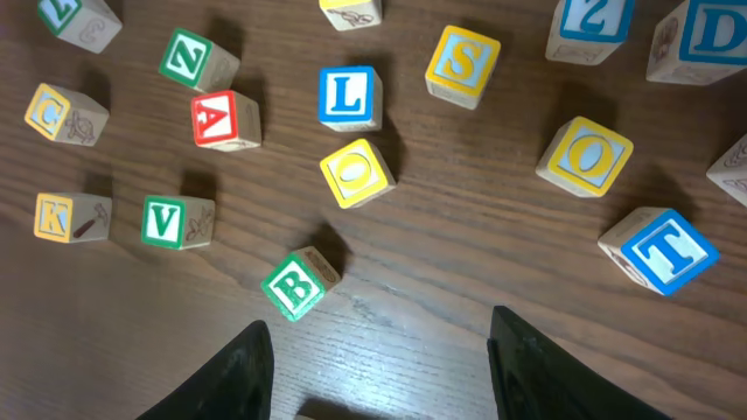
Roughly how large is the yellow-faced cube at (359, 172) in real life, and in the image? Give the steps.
Real span ~ 3.3 cm
Opposite edges: (330, 188), (382, 160)
Span in the image = sqrt((382 - 330)**2 + (188 - 160)**2) = 59 px
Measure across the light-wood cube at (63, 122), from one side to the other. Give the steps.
Real span ~ 3.9 cm
Opposite edges: (55, 142), (78, 92)
Span in the image = sqrt((78 - 55)**2 + (142 - 92)**2) = 55 px
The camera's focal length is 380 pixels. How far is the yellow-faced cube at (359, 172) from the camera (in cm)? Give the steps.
Depth = focal length * real span / span in the image = 380 * 3.3 / 59 = 21.3 cm
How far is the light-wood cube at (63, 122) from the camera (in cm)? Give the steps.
Depth = focal length * real span / span in the image = 380 * 3.9 / 55 = 26.9 cm
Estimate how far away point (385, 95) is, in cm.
23.2
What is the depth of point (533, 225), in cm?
21.5
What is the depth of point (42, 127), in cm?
25.4
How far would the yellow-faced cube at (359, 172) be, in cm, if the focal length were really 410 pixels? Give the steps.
Depth = focal length * real span / span in the image = 410 * 3.3 / 59 = 22.9 cm
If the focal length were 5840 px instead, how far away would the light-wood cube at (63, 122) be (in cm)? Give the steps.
Depth = focal length * real span / span in the image = 5840 * 3.9 / 55 = 414.1 cm
